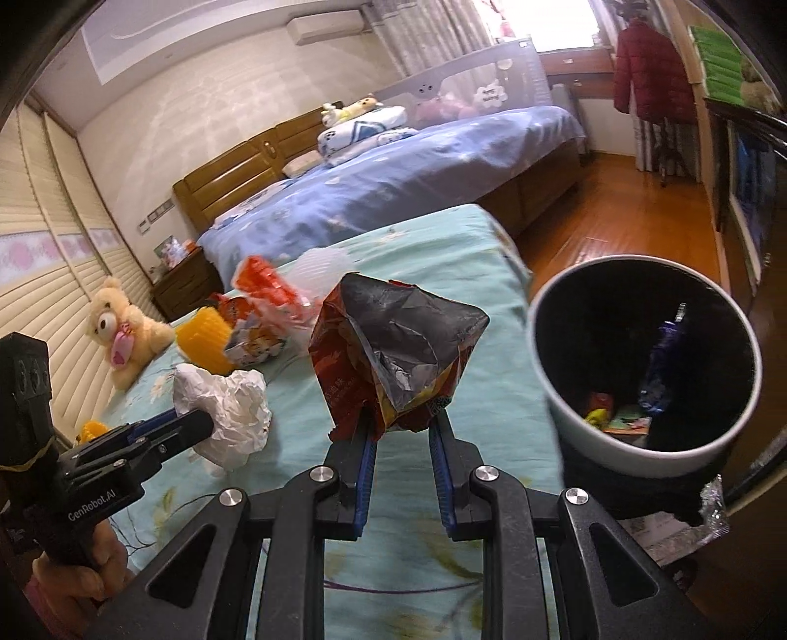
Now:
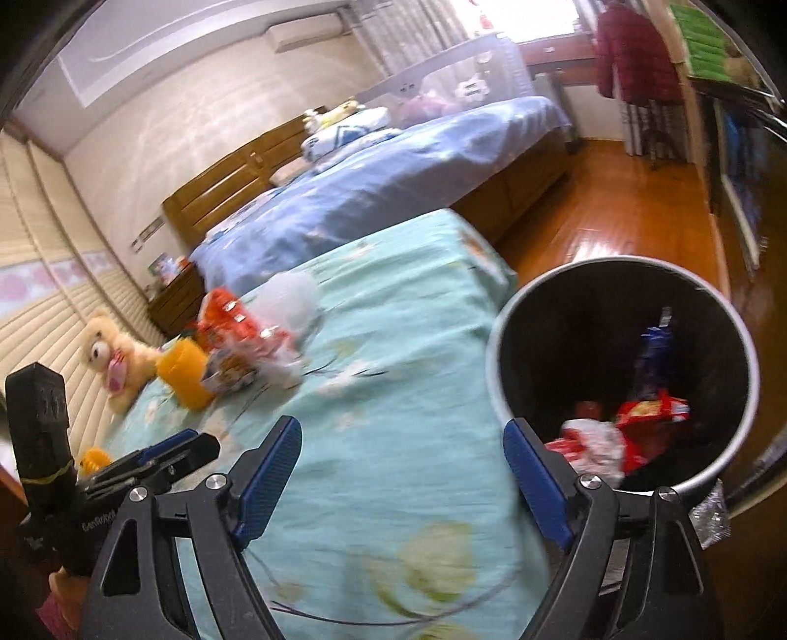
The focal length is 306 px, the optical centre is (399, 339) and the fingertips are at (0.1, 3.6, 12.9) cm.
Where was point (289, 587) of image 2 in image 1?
[332, 558]
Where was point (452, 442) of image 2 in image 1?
[504, 404]
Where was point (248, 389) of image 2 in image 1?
[274, 361]
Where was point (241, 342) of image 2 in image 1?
[280, 307]
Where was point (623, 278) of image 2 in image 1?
[642, 276]
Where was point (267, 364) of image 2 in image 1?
[302, 333]
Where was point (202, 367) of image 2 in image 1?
[225, 337]
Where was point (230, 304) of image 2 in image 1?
[268, 270]
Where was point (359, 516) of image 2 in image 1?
[410, 478]
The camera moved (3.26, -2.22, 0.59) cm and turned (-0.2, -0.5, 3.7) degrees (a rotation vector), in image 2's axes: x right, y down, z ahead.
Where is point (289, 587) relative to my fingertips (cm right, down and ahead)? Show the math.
Same point in image 1: (332, 558)
Lens distortion: too large to triangulate
Depth by eye ≈ 11.9 cm
Right of the camera ≈ -6.0 cm
Down from the camera ≈ 13.7 cm
Offset = (right, down, depth) − fingertips = (-6.0, 13.7, 11.9) − (0.1, 3.6, 12.9) = (-6.1, 10.1, -1.0) cm
Would the fingertips close on that exact spot? no
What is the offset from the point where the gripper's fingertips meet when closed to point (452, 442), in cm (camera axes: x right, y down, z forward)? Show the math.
Same point in image 1: (504, 404)
Lens distortion: small
Corrected for the turn = (504, 404) rotated by (0.2, 0.5, -3.7) degrees = (511, 396)
Disparity in x = 511 − 452 = 59 px
Pixels from centre = 511 − 399 = 112 px
Depth = (focal length × move right − pixels from centre × move ahead) ÷ disparity = (306 × 3.26 − 112 × 0.59) ÷ 59 = (997.56 − 66.08) ÷ 59 = 931.48 ÷ 59 = 15.8 cm
Right of the camera ≈ 2.9 cm
Down from the camera ≈ 5.6 cm
Offset = (right, down, depth) − fingertips = (2.9, 5.6, 15.8) − (0.1, 3.6, 12.9) = (2.8, 2.0, 2.9) cm
Would the fingertips close on that exact spot? no
